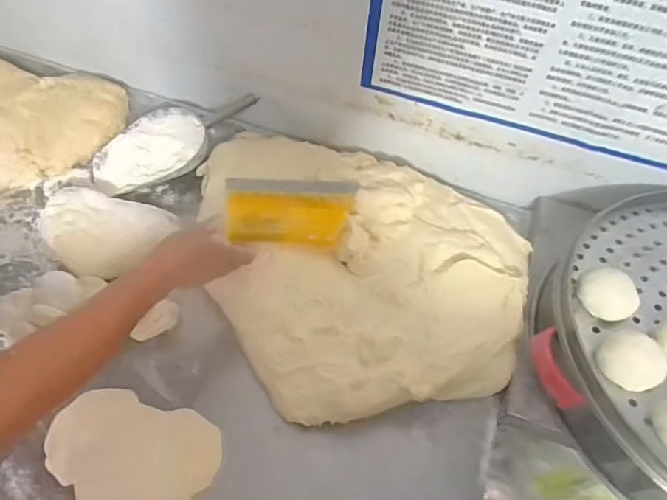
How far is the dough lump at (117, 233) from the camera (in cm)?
74.7
